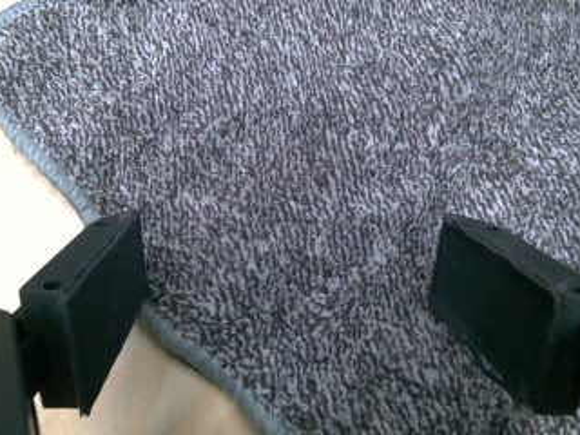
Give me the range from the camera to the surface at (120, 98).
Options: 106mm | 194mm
106mm
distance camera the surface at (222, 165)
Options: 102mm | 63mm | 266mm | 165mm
102mm
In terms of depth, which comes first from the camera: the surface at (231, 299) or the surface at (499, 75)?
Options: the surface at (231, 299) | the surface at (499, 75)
the surface at (231, 299)
